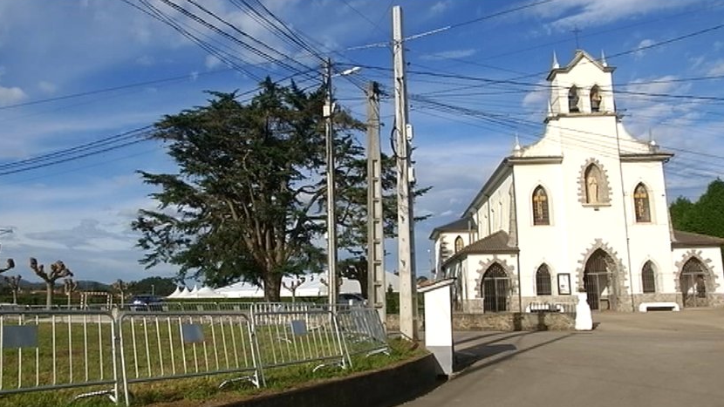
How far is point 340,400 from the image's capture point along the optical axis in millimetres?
9470

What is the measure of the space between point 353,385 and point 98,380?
3.74 metres

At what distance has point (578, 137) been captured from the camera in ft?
143

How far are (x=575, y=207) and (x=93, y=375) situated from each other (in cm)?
3858

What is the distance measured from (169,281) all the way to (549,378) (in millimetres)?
31598

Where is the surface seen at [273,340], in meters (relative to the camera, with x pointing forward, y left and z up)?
(10.07, 1.26, -1.95)

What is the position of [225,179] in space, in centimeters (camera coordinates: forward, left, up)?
(3727, 721, 129)

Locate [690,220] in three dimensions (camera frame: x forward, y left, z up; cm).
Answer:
(6043, -2808, -142)

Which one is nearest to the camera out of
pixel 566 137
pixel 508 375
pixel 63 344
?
pixel 63 344

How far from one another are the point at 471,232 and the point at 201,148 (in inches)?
1276

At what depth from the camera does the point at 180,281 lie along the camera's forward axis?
39.1m

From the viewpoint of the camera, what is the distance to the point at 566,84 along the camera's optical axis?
146ft

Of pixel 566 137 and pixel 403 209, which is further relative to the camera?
pixel 566 137

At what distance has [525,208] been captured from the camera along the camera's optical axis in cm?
4355

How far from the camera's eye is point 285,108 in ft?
126

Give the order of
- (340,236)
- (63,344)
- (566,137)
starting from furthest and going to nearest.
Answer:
(566,137) > (340,236) > (63,344)

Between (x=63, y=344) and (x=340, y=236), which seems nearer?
(x=63, y=344)

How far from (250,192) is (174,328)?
29.5m

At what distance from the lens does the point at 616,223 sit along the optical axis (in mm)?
42905

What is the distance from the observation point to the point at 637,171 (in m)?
43.9

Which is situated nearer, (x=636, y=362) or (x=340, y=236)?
(x=636, y=362)

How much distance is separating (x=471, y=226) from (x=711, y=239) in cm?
2460

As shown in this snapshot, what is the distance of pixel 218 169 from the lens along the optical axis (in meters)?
37.7
